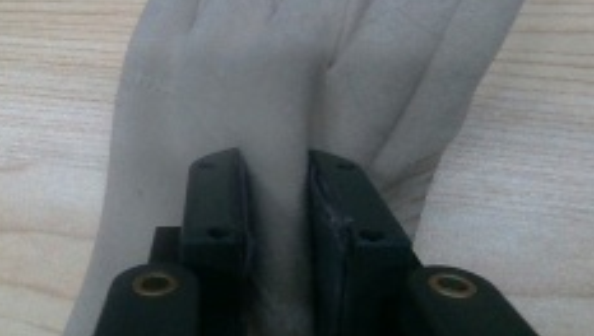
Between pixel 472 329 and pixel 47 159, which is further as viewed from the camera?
pixel 47 159

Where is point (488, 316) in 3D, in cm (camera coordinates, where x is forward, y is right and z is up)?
(6.7, 2.1, -1.7)

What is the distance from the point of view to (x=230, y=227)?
7.4cm

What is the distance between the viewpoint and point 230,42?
0.116 metres

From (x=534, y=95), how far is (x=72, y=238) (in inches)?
4.29

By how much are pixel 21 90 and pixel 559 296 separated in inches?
5.21

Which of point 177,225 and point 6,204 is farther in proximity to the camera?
point 6,204

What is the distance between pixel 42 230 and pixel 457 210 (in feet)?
0.302

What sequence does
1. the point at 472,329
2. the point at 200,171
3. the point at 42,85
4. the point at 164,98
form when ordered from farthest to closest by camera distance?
the point at 42,85
the point at 164,98
the point at 200,171
the point at 472,329

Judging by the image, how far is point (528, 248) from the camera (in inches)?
4.75

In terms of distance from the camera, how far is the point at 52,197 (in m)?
0.124

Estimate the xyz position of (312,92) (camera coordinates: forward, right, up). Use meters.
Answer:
(0.106, 0.002, 0.014)

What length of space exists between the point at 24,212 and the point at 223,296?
0.074 m

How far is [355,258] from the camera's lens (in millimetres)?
74

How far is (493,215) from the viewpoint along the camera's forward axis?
12.3 centimetres

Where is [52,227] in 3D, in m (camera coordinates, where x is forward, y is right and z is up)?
(0.121, -0.056, -0.014)

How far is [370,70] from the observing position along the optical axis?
0.107 metres

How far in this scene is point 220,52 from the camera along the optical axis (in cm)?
11.5

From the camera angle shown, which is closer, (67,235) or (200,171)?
(200,171)

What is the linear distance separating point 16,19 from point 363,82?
0.334 ft

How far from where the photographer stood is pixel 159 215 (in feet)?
0.333

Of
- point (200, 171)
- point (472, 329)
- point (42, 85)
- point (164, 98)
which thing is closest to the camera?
point (472, 329)
